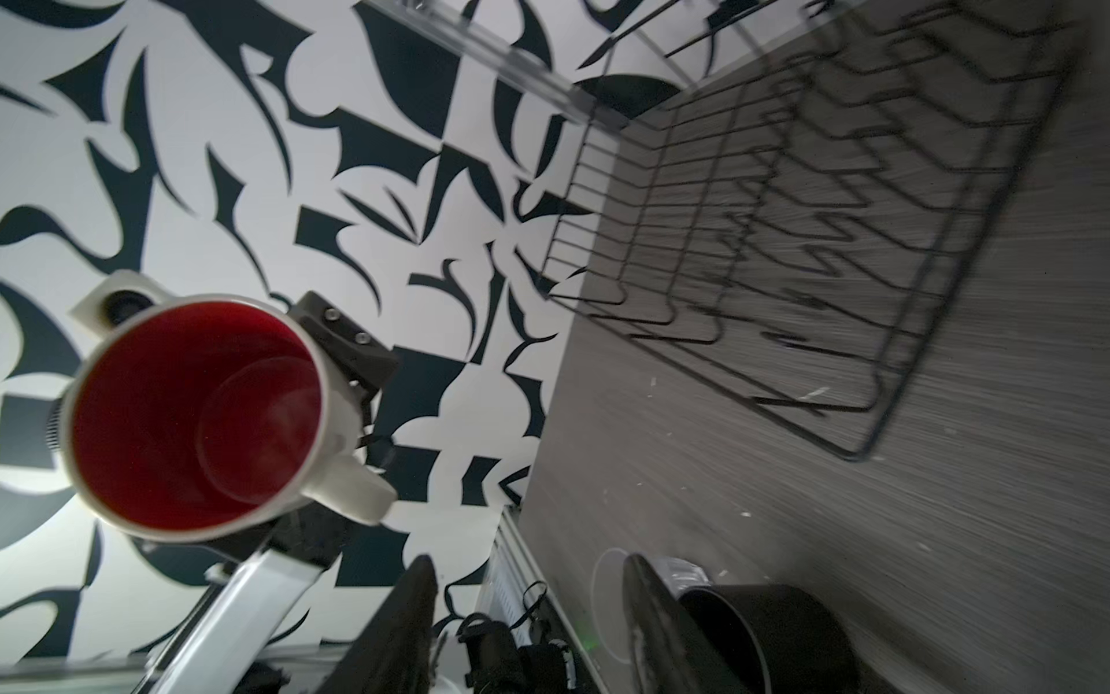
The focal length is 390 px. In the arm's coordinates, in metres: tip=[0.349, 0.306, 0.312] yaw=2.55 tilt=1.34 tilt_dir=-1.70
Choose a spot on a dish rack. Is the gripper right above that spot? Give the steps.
Dish rack: at (807, 194)
Where the gripper would land: (1042, 612)
Error right in the picture: about 0.007 m, ignoring height (the point only appears left of the landing spot because of the viewpoint)
Error up in the picture: about 0.308 m
Picture right, in the arm's axes = (cos(yaw), sin(yaw)) = (cos(2.55), sin(2.55)) = (-0.830, 0.558)
Picture up, in the arm's axes = (-sin(yaw), cos(yaw)) = (-0.558, -0.830)
Move = error right * picture right + error up * picture up = 0.007 * (-0.830, 0.558) + 0.308 * (-0.558, -0.830) = (-0.178, -0.252) m
Target = tip + move = (0.349, 0.306) + (-0.178, -0.252) = (0.171, 0.054) m
Distance to move = sqrt((-0.178)^2 + (-0.252)^2) = 0.309 m
Lined up (within 0.02 m)? 0.309 >= 0.02, so no
